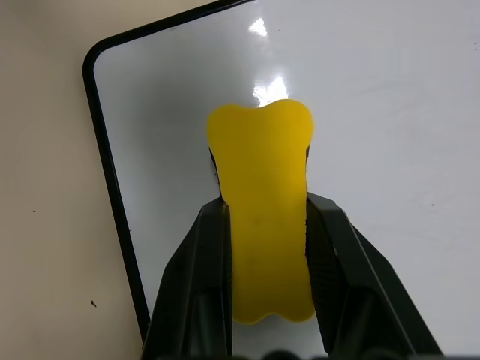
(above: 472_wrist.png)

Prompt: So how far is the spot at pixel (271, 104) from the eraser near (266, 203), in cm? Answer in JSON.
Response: {"answer_cm": 3.0}

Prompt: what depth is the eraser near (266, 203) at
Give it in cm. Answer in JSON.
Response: {"answer_cm": 8.7}

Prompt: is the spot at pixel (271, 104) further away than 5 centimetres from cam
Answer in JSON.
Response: {"answer": true}

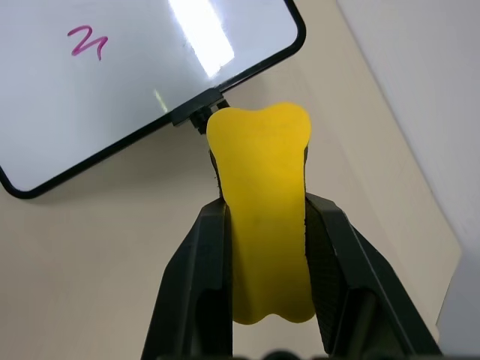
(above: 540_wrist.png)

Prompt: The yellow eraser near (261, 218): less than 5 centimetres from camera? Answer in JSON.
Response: {"answer": false}

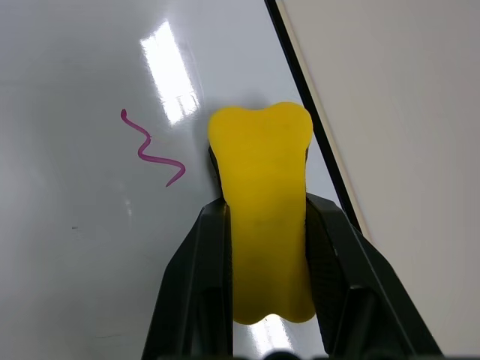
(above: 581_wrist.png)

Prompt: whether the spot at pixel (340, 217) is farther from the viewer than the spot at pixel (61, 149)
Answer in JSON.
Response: {"answer": false}

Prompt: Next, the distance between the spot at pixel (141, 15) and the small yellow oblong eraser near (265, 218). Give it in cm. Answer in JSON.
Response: {"answer_cm": 9.2}

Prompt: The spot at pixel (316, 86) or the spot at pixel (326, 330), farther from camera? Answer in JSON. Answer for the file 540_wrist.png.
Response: {"answer": "spot at pixel (316, 86)"}

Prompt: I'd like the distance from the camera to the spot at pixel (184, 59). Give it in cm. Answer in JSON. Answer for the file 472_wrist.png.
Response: {"answer_cm": 11.7}

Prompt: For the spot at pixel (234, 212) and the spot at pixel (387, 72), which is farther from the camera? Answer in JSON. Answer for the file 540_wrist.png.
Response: {"answer": "spot at pixel (387, 72)"}

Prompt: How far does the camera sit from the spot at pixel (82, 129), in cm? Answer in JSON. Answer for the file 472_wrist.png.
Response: {"answer_cm": 11.4}

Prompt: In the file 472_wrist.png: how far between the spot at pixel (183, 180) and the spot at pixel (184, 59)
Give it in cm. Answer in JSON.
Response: {"answer_cm": 4.9}

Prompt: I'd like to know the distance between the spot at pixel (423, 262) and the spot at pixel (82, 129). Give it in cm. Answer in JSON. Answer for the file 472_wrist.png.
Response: {"answer_cm": 13.7}

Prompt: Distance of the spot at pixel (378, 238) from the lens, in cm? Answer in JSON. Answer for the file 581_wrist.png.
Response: {"answer_cm": 12.6}

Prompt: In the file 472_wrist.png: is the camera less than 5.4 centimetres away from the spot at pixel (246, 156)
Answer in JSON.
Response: {"answer": false}

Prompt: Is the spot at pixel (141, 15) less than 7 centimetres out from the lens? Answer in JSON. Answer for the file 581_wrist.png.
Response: {"answer": false}

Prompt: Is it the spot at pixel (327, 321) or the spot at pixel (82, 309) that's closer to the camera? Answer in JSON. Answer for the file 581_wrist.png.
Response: {"answer": "spot at pixel (327, 321)"}

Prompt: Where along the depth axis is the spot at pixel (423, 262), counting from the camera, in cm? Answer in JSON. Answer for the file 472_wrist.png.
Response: {"answer_cm": 10.6}

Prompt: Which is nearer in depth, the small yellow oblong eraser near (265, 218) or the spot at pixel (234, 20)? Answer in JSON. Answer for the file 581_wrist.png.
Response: {"answer": "small yellow oblong eraser near (265, 218)"}

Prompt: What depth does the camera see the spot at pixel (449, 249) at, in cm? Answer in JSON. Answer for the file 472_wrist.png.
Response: {"answer_cm": 10.6}

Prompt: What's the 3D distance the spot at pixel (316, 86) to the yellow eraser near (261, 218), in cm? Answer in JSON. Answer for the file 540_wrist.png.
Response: {"answer_cm": 27.3}

